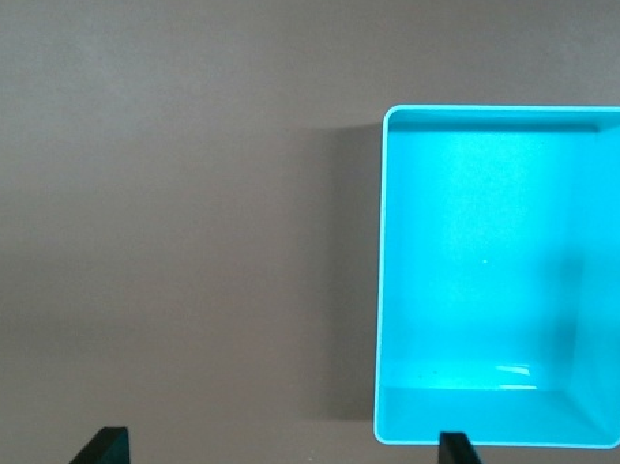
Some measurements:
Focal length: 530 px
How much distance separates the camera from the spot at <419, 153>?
21.8 inches
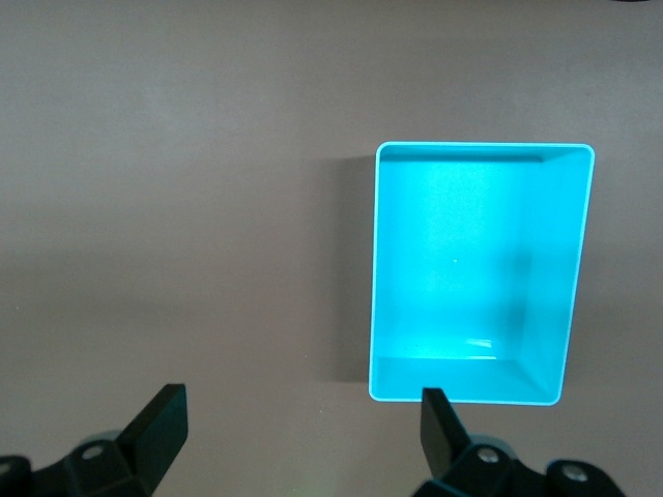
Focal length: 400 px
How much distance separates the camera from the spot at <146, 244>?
23.1 inches
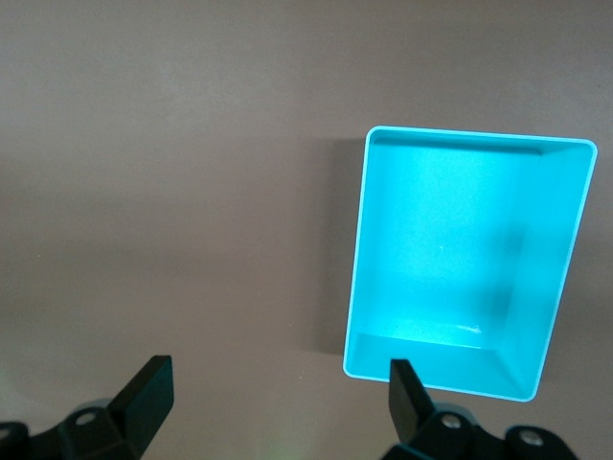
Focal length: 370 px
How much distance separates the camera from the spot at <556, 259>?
16.8 inches
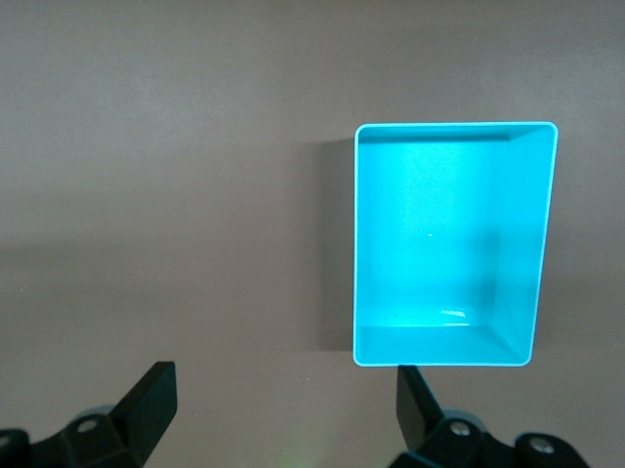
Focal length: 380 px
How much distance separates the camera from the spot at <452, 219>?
22.5 inches
